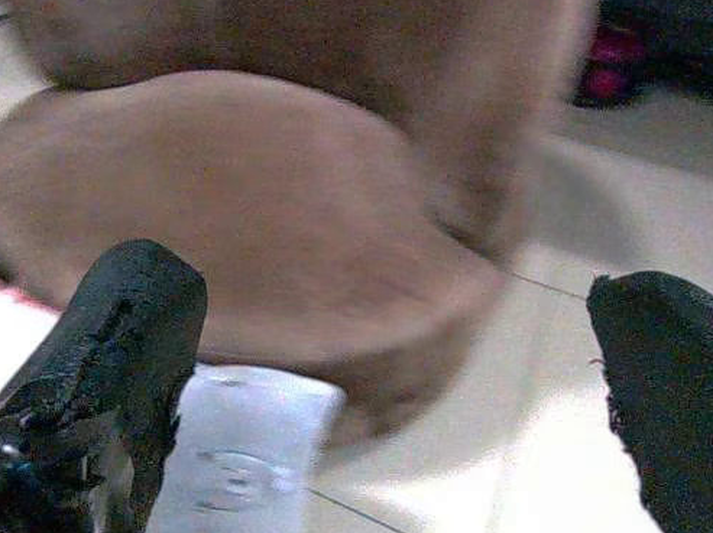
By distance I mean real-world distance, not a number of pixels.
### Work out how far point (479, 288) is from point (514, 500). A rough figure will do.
15 in

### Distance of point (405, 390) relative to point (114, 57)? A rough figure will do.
27 in

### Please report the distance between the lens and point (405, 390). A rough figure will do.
29 in

